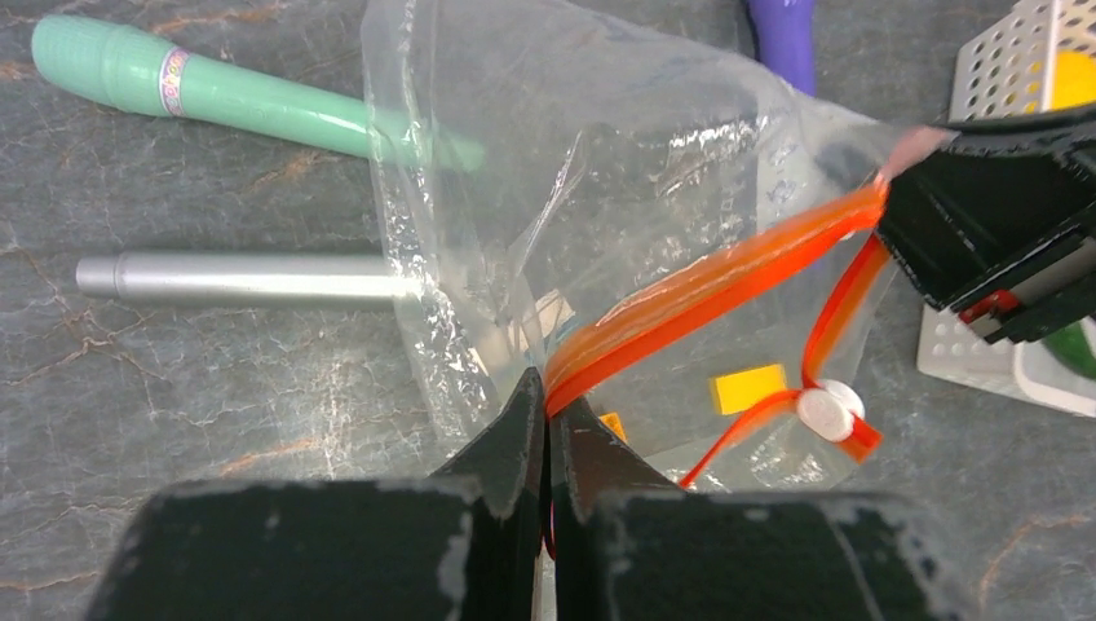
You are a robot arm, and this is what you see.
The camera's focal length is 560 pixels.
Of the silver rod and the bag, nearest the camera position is the silver rod.
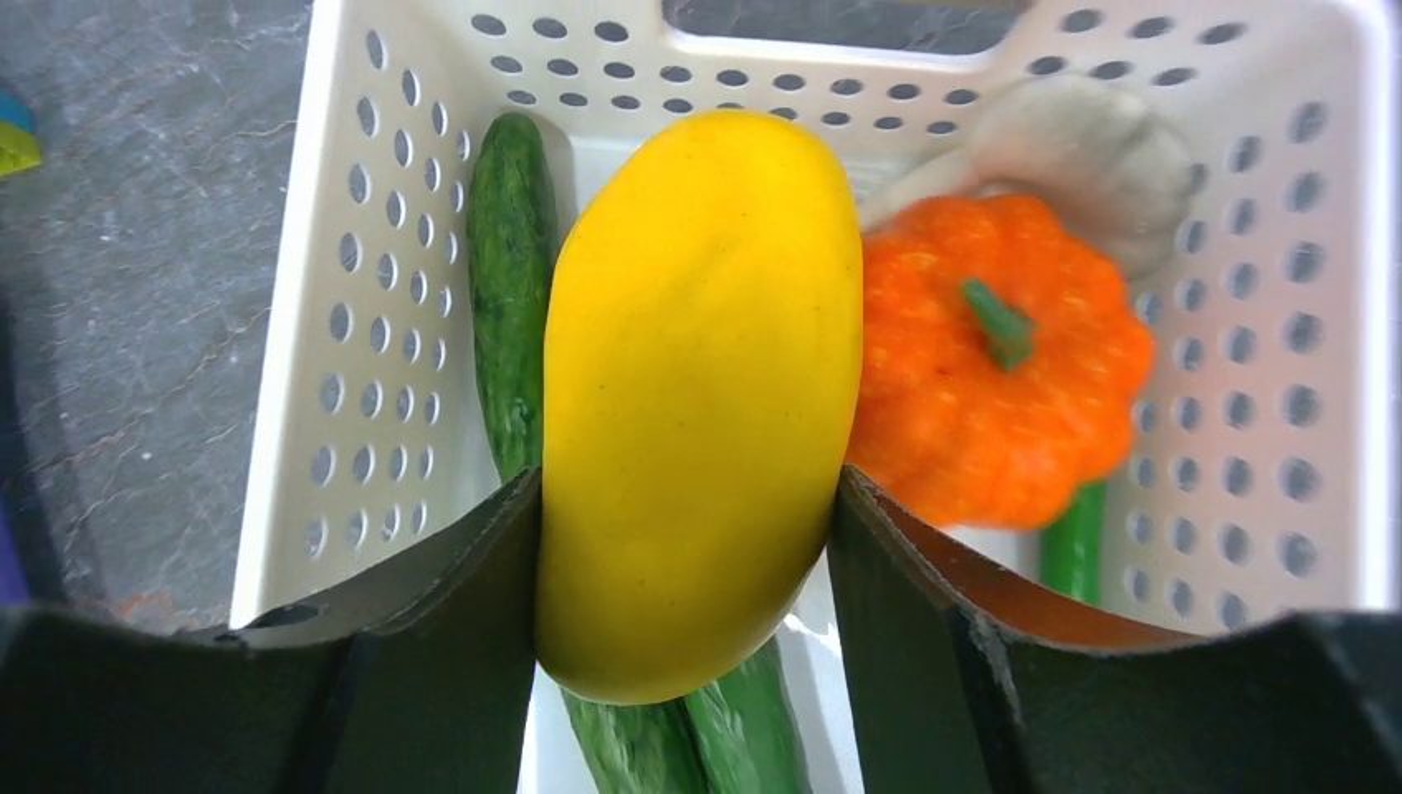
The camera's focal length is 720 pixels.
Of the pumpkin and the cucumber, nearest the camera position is the pumpkin.
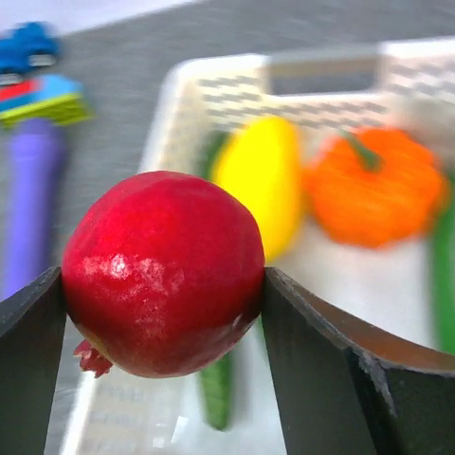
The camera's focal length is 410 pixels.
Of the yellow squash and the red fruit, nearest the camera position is the red fruit.
